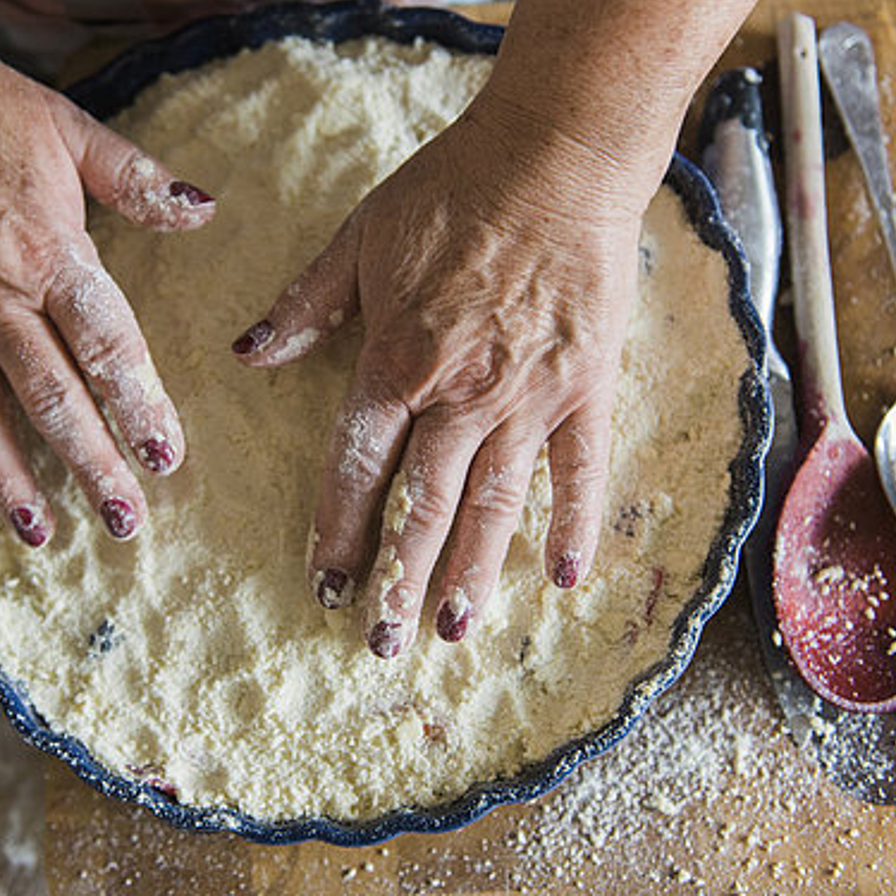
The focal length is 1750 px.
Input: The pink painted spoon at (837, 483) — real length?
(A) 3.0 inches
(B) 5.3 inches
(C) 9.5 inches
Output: C
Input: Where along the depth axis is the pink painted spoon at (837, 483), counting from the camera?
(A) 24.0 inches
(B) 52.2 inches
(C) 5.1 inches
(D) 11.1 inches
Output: A
